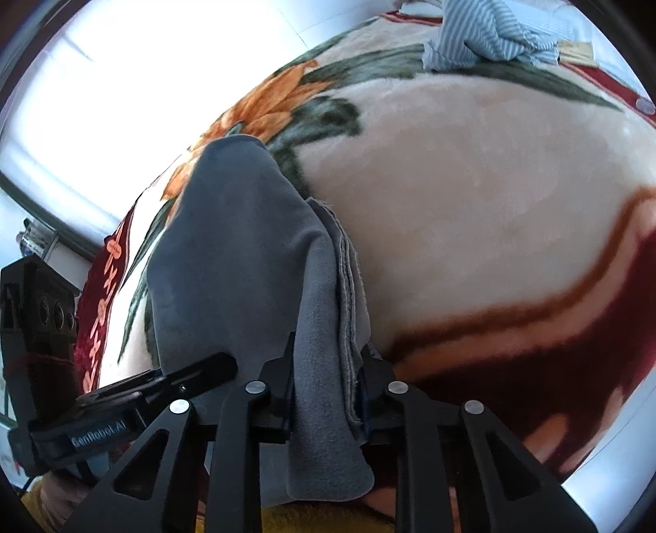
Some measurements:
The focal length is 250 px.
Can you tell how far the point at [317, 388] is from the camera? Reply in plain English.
0.081 metres, roughly.
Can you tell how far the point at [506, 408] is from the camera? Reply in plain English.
0.095 metres, roughly.
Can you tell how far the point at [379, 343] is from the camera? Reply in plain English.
0.131 metres, roughly.
